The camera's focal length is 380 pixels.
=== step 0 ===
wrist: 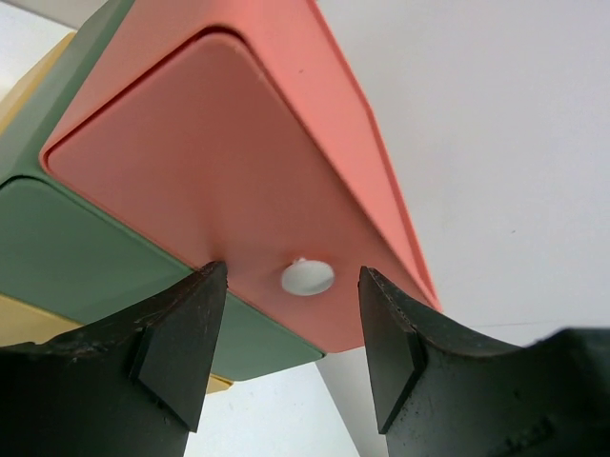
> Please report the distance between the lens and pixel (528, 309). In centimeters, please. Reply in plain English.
The depth of pixel (528, 309) is 48.3 centimeters.
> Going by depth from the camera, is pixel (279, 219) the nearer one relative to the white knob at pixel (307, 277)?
yes
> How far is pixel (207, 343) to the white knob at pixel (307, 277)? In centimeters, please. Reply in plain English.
The estimated distance from the white knob at pixel (307, 277) to pixel (207, 343) is 4.8 centimeters.
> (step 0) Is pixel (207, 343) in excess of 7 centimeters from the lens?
yes
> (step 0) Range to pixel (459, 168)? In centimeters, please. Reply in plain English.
The distance from the camera to pixel (459, 168) is 47.8 centimeters.
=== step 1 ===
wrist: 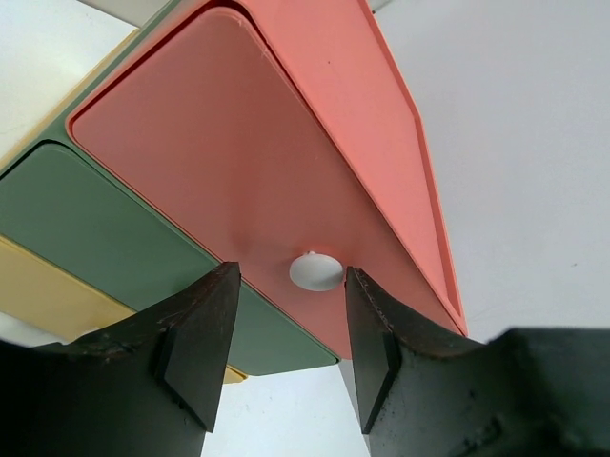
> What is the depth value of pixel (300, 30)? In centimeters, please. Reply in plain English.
The depth of pixel (300, 30) is 11.6 centimeters.
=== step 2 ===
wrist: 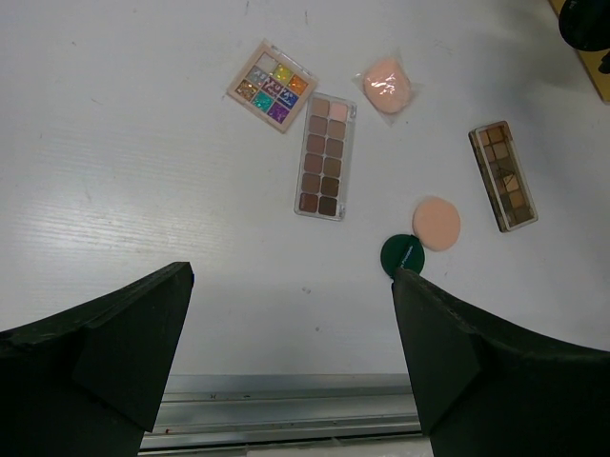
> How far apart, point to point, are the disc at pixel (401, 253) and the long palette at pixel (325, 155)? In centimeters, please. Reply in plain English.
The distance from the disc at pixel (401, 253) to the long palette at pixel (325, 155) is 13.2 centimeters.
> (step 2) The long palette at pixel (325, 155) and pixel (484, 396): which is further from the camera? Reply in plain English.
Looking at the long palette at pixel (325, 155) and pixel (484, 396), the one further back is the long palette at pixel (325, 155).
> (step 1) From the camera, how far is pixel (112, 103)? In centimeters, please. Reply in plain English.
Pixel (112, 103) sits 10.5 centimeters from the camera.
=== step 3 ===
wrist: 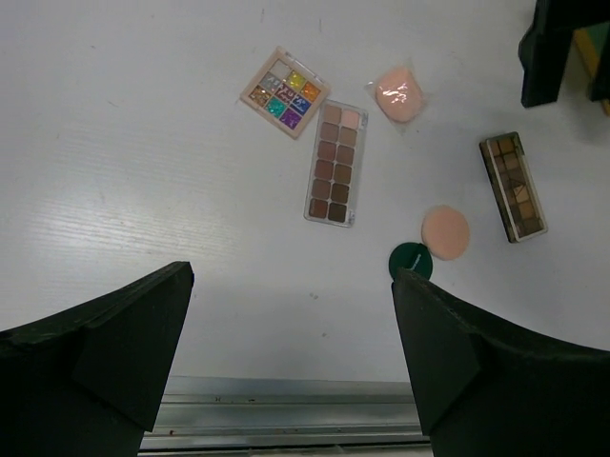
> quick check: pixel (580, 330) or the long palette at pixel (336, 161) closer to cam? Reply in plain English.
Of pixel (580, 330) and the long palette at pixel (336, 161), the lower depth value goes to the long palette at pixel (336, 161).
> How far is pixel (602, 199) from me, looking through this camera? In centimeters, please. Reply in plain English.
The range from the camera to pixel (602, 199) is 49.2 centimeters.
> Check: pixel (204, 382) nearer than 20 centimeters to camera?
no
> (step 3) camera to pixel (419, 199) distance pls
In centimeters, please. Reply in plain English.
Measured from the camera, pixel (419, 199) is 42.0 centimeters away.
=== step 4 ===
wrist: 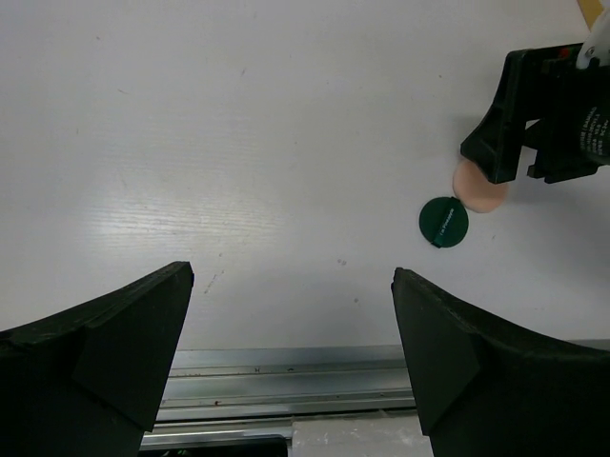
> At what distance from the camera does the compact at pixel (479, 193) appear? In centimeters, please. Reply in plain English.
The compact at pixel (479, 193) sits 38.6 centimeters from the camera.
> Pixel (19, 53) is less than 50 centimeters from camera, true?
yes
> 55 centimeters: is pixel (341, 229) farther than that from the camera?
no
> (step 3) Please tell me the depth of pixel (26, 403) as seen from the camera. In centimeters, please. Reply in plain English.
The depth at pixel (26, 403) is 6.2 centimeters.
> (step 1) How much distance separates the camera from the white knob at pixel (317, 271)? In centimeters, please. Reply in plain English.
The distance between the lens and the white knob at pixel (317, 271) is 14.8 centimeters.
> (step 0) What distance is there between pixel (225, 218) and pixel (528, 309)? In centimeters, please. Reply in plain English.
Straight-line distance, pixel (225, 218) to pixel (528, 309): 48.8 centimeters.
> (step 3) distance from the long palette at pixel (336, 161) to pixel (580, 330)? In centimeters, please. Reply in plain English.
Pixel (580, 330) lies at a distance from the long palette at pixel (336, 161) of about 37.2 centimeters.
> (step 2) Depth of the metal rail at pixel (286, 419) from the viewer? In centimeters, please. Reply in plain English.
The estimated depth of the metal rail at pixel (286, 419) from the camera is 37.3 centimeters.
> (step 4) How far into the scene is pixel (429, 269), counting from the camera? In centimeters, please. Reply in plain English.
The picture puts pixel (429, 269) at a depth of 38.0 centimeters.
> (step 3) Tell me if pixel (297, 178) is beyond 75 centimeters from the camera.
no
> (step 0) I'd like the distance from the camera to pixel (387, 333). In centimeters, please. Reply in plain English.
The picture puts pixel (387, 333) at a depth of 10.0 centimeters.
